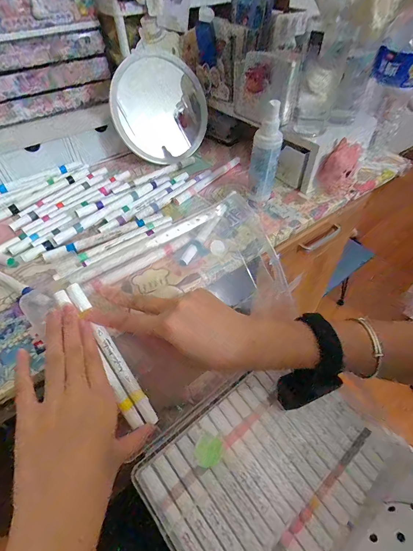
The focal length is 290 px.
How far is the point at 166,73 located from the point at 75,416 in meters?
0.533

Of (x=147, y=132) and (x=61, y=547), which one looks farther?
(x=147, y=132)

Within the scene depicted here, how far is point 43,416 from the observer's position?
21.5cm

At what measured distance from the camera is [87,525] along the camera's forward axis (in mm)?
197

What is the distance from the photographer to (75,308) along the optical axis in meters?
0.279

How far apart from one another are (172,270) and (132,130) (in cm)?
28.1

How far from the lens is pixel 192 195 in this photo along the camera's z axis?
46.1 centimetres

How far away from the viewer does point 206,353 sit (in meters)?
0.255

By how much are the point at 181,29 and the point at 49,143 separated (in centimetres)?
29.4

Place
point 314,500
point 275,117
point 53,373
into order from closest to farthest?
point 53,373
point 314,500
point 275,117

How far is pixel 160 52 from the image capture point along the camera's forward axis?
48.2cm

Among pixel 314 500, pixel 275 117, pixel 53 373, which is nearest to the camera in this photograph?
pixel 53 373

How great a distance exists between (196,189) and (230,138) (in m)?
0.166

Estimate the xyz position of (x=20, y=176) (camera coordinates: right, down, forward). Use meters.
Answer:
(-0.303, -0.161, 0.469)

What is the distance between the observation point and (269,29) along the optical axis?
0.495m

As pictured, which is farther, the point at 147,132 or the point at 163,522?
the point at 147,132

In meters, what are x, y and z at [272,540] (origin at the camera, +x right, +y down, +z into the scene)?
(0.063, 0.252, 0.273)

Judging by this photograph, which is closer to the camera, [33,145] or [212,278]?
[212,278]

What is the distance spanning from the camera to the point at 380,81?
0.510 meters

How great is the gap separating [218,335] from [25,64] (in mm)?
504

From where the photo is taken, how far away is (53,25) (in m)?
0.428

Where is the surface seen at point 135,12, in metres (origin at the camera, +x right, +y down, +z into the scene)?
(-0.106, -0.394, 0.432)

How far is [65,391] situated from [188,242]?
220 millimetres
